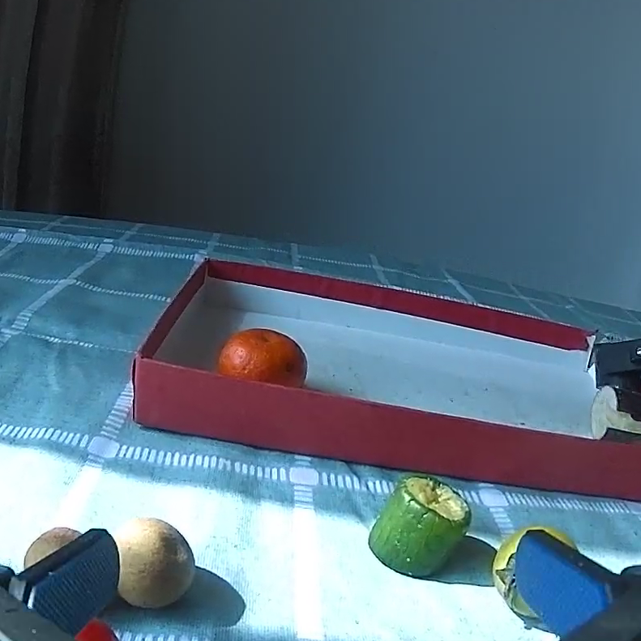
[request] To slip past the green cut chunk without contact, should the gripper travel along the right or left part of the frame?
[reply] left
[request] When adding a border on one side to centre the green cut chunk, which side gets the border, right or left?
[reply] right
